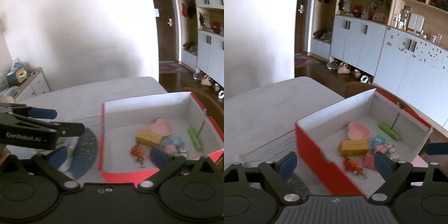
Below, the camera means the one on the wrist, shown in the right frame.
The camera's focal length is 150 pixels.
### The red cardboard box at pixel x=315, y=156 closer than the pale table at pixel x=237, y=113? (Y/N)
Y

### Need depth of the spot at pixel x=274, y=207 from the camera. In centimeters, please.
4.8 centimeters

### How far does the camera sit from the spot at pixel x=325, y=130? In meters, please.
0.380 meters

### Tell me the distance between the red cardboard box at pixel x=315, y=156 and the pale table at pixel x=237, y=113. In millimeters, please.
354 millimeters

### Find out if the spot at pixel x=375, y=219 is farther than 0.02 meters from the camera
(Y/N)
Y

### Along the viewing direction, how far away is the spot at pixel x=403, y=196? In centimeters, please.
5.5 centimeters

